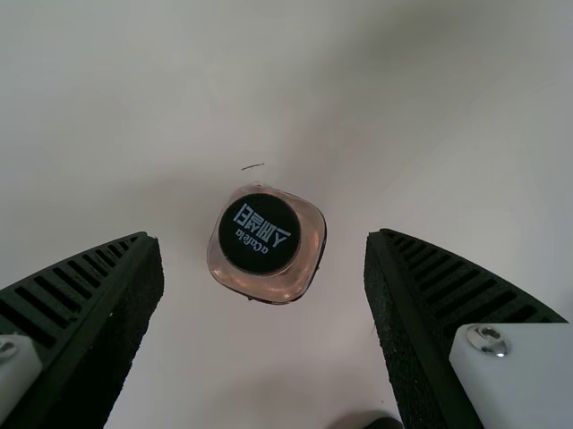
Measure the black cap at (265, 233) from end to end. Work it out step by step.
True size: about 3.9 cm
Opposite edges: (218, 233), (300, 233)
Size in pixels = 300 - 218 = 82 px
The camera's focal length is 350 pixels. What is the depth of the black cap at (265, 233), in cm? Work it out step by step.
Distance from the camera = focal length * true size / size in pixels = 350 * 3.9 / 82 = 16.6 cm
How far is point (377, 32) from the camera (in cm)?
36.8
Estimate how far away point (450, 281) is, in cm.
8.9
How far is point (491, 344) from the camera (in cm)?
6.5
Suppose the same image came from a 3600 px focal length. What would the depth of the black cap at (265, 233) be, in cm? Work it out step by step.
Distance from the camera = focal length * true size / size in pixels = 3600 * 3.9 / 82 = 171.2 cm
